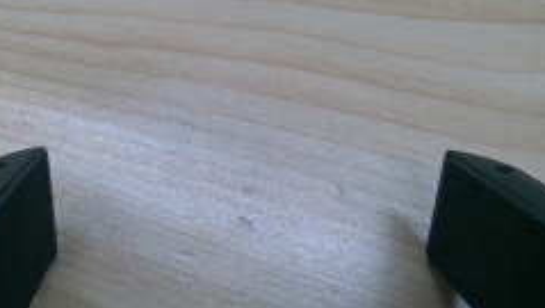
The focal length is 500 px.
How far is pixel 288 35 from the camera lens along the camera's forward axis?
130 millimetres

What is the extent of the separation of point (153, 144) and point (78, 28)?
0.133 ft

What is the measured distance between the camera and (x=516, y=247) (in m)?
0.074

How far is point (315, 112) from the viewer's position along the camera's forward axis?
119 millimetres

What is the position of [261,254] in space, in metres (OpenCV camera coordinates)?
(-0.003, 0.020, 0.101)

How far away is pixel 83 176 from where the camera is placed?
4.09 inches

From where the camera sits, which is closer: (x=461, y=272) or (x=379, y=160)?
(x=461, y=272)

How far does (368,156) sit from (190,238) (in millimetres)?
44

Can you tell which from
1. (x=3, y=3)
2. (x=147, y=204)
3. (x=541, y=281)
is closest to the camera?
(x=541, y=281)

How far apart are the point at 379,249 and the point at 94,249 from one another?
58 millimetres

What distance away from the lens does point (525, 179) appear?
8.2cm

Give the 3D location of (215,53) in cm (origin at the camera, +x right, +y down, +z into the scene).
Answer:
(-1.5, -2.5, 12.4)

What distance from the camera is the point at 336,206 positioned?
0.109 m

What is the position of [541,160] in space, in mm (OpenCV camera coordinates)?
(60, 2, 121)

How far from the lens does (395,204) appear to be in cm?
11.1

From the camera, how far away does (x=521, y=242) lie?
0.241ft

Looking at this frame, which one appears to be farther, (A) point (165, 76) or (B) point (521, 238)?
(A) point (165, 76)

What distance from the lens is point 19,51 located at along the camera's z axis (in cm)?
11.7

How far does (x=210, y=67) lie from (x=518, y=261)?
78 millimetres

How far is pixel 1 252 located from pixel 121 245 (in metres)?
0.034

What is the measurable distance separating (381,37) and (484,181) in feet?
0.206

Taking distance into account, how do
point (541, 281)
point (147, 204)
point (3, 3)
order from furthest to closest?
point (3, 3) → point (147, 204) → point (541, 281)

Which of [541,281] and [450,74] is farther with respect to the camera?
[450,74]
